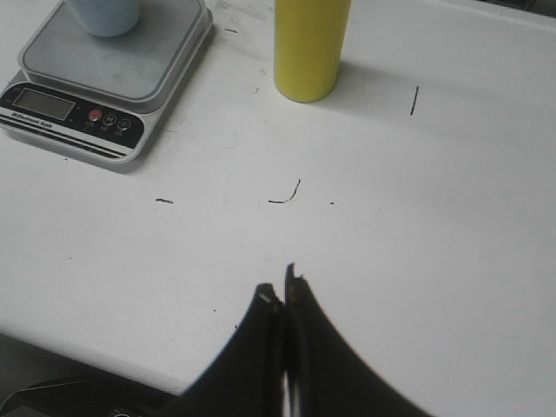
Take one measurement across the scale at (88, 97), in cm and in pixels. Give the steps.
Physical size ≈ 15.0 cm
Edges: (41, 27), (169, 104)
Apparent size = sqrt((169 - 41)^2 + (104 - 27)^2) = 149 px
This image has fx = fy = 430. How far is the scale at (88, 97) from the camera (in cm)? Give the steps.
Distance = focal length * physical size / apparent size = 430 * 15.0 / 149 = 43.3 cm
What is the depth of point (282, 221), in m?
0.369
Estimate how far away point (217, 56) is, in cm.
45.2
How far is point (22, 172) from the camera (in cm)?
38.7
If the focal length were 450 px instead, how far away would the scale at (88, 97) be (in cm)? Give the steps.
Distance = focal length * physical size / apparent size = 450 * 15.0 / 149 = 45.3 cm
